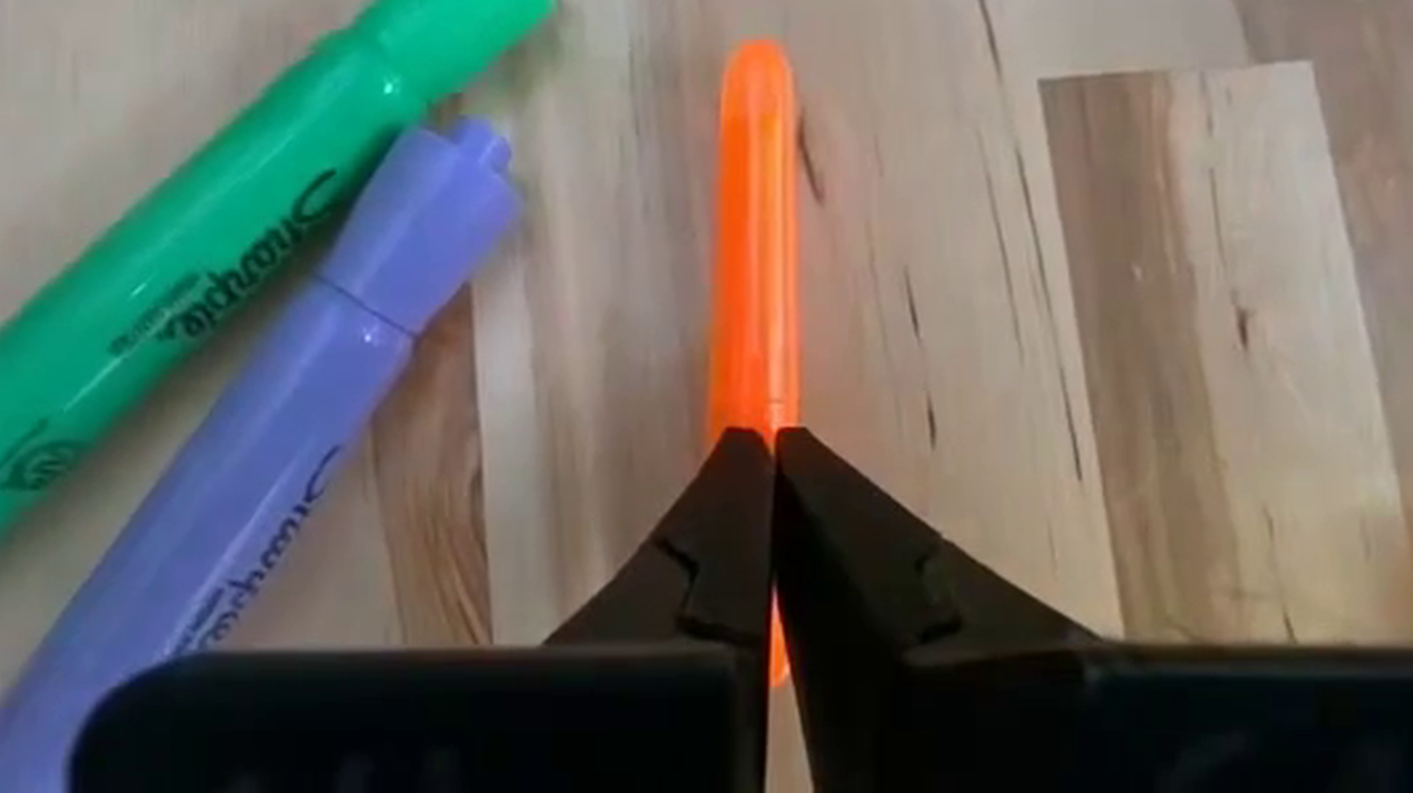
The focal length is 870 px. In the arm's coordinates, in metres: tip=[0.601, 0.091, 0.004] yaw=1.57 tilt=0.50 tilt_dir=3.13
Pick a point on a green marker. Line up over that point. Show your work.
Green marker: at (9, 420)
Spot straight below the gripper: (764, 466)
Error right in the image: about -0.080 m
Error up in the image: about 0.005 m
Image right, in the arm's axes = (cos(yaw), sin(yaw)) = (cos(1.57), sin(1.57)) = (0.001, 1.000)
Image up, in the arm's axes = (-sin(yaw), cos(yaw)) = (-1.000, 0.001)
Move = error right * image right + error up * image up = -0.080 * (0.001, 1.000) + 0.005 * (-1.000, 0.001) = (-0.005, -0.080) m
New position = tip + move = (0.601, 0.091) + (-0.005, -0.080) = (0.596, 0.011) m
Length of the move = sqrt((-0.005)^2 + (-0.080)^2) = 0.080 m
Lined up to begin with (within 0.02 m)? 0.080 >= 0.02, so no
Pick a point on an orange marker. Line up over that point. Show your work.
Orange marker: at (759, 327)
Spot straight below the gripper: (764, 466)
Error right in the image: about -0.002 m
Error up in the image: about 0.016 m
Image right, in the arm's axes = (cos(yaw), sin(yaw)) = (cos(1.57), sin(1.57)) = (0.001, 1.000)
Image up, in the arm's axes = (-sin(yaw), cos(yaw)) = (-1.000, 0.001)
Move = error right * image right + error up * image up = -0.002 * (0.001, 1.000) + 0.016 * (-1.000, 0.001) = (-0.016, -0.002) m
New position = tip + move = (0.601, 0.091) + (-0.016, -0.002) = (0.585, 0.089) m
Length of the move = sqrt((-0.016)^2 + (-0.002)^2) = 0.016 m
Lined up to begin with (within 0.02 m)? 0.016 < 0.02, so yes
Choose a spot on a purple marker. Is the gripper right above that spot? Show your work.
Purple marker: at (186, 566)
Spot straight below the gripper: (764, 466)
Error right in the image: about -0.060 m
Error up in the image: about -0.010 m
Image right, in the arm's axes = (cos(yaw), sin(yaw)) = (cos(1.57), sin(1.57)) = (0.001, 1.000)
Image up, in the arm's axes = (-sin(yaw), cos(yaw)) = (-1.000, 0.001)
Move = error right * image right + error up * image up = -0.060 * (0.001, 1.000) + (-0.010) * (-1.000, 0.001) = (0.010, -0.060) m
New position = tip + move = (0.601, 0.091) + (0.010, -0.060) = (0.611, 0.031) m
Length of the move = sqrt(0.010^2 + (-0.060)^2) = 0.061 m
Lined up (within 0.02 m)? 0.061 >= 0.02, so no
